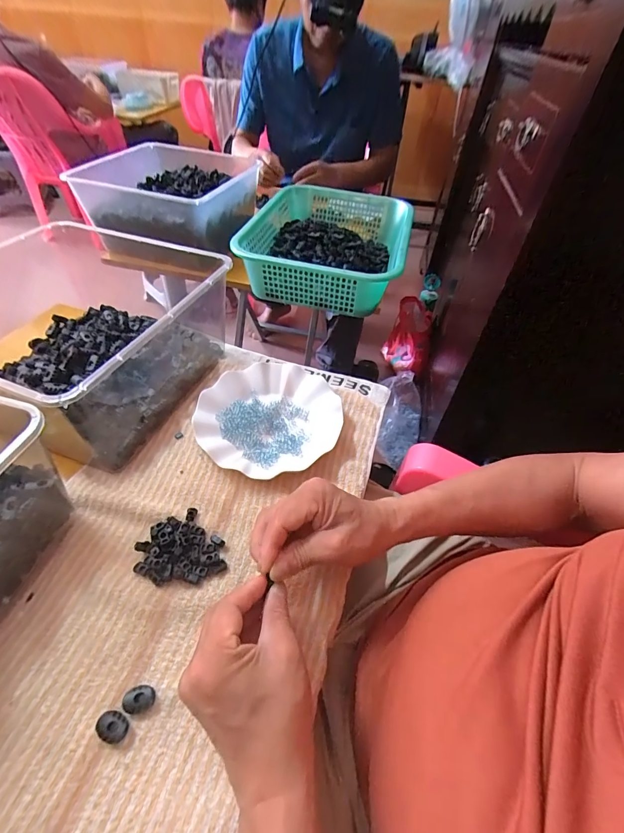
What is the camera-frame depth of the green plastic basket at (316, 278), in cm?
75.8
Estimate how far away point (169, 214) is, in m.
0.724
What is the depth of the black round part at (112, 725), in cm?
27.3
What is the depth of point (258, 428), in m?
0.465
